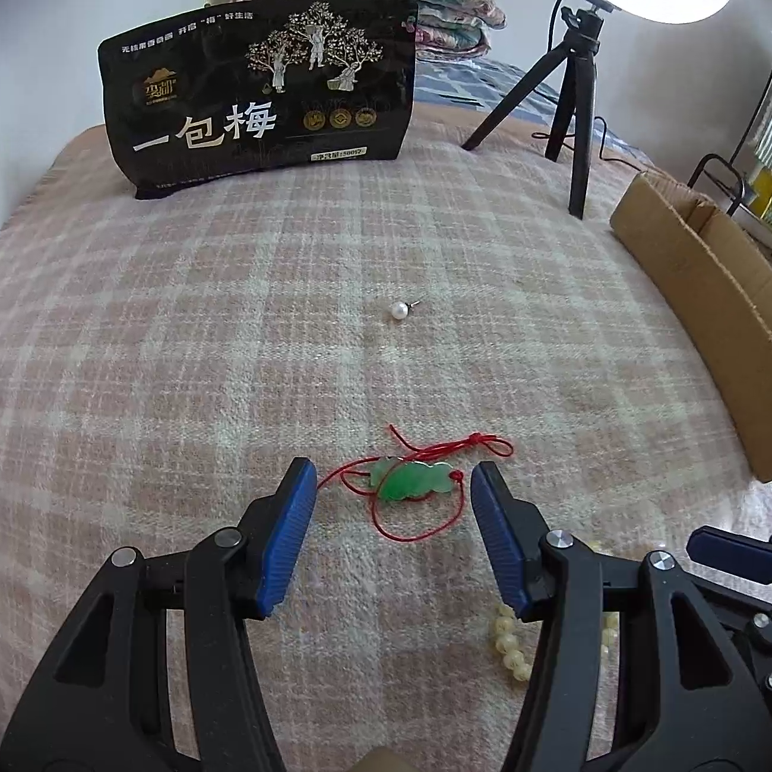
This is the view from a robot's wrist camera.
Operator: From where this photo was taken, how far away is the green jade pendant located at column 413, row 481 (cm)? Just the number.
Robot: 12.9
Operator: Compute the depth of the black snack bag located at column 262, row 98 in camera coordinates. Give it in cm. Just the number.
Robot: 19.6
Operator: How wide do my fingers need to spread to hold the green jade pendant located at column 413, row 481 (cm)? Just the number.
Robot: 1.4
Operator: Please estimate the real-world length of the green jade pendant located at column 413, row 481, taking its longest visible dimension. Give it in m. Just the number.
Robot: 0.030
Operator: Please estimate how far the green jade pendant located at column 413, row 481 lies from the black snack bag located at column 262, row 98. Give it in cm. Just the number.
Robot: 26.7
